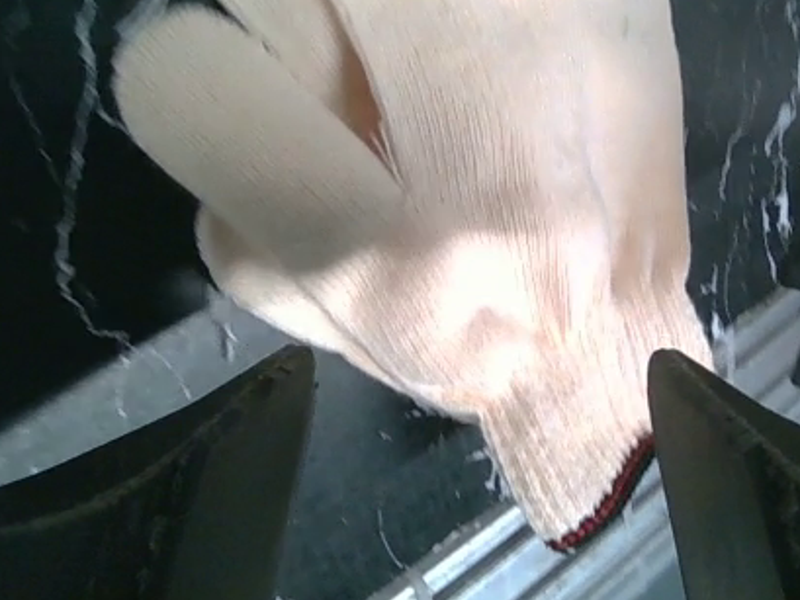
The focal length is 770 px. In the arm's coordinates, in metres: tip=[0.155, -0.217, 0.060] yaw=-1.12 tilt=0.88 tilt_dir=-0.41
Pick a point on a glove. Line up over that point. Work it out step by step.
Glove: at (441, 190)
Going straight down, the gripper lands at: (386, 315)
Offset right in the image ≈ 0.014 m
Offset up in the image ≈ 0.027 m
Image right, in the arm's axes = (cos(yaw), sin(yaw)) = (cos(-1.12), sin(-1.12)) = (0.436, -0.900)
Image up, in the arm's axes = (-sin(yaw), cos(yaw)) = (0.900, 0.436)
Move = offset right · image right + offset up · image up = 0.014 · (0.436, -0.900) + 0.027 · (0.900, 0.436) = (0.030, -0.001) m
New position = tip + move = (0.155, -0.217) + (0.030, -0.001) = (0.185, -0.218) m
Length of the move = √(0.030² + (-0.001)²) = 0.030 m
Lined up already (within 0.02 m)? 0.030 ≥ 0.02, so no
